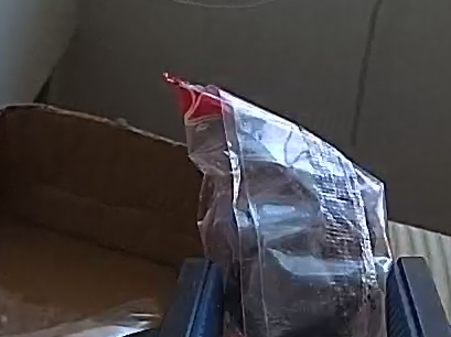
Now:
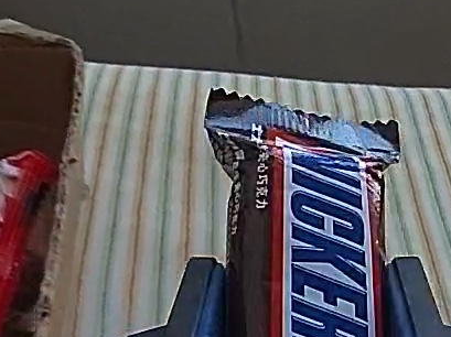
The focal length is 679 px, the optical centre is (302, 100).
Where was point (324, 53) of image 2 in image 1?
[421, 194]
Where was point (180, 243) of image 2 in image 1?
out of view
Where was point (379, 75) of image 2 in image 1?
out of view
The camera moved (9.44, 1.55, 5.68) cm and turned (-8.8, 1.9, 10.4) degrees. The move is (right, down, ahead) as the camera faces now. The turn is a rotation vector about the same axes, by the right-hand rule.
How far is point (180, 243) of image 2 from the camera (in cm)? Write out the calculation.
Same point in image 1: out of view, so can't triangulate
Depth ≈ 24.0 cm
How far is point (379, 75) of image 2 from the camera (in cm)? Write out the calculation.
Same point in image 1: out of view, so can't triangulate
Depth ≈ 75.1 cm
